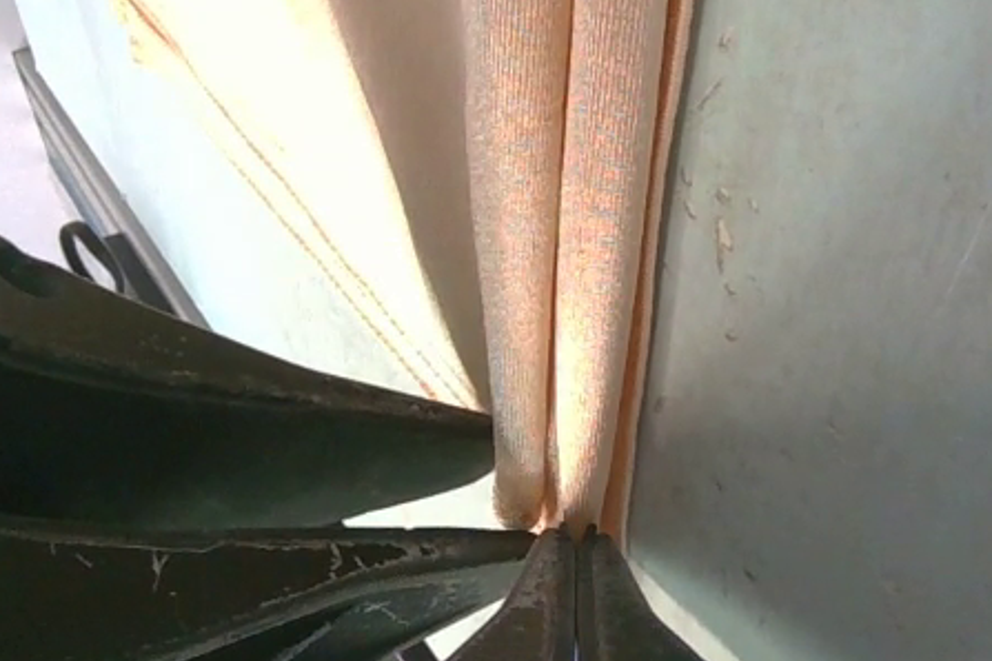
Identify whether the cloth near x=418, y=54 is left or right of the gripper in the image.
left
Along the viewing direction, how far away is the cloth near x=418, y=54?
147 mm
